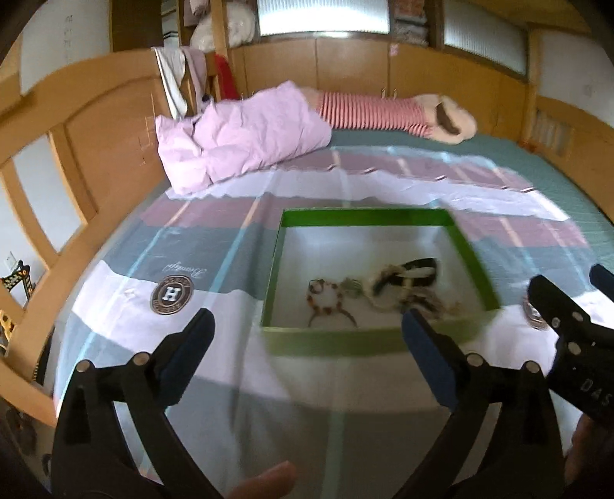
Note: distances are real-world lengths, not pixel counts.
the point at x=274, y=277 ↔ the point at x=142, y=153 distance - 56.1 cm
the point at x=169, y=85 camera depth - 52.8 cm
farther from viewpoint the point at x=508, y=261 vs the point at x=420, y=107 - the point at x=420, y=107
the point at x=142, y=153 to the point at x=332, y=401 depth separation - 28.9 cm
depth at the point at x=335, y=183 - 55.6 cm
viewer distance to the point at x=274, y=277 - 28.2 cm
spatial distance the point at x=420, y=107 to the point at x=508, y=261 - 87.6 cm
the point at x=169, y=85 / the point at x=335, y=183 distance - 62.6 cm
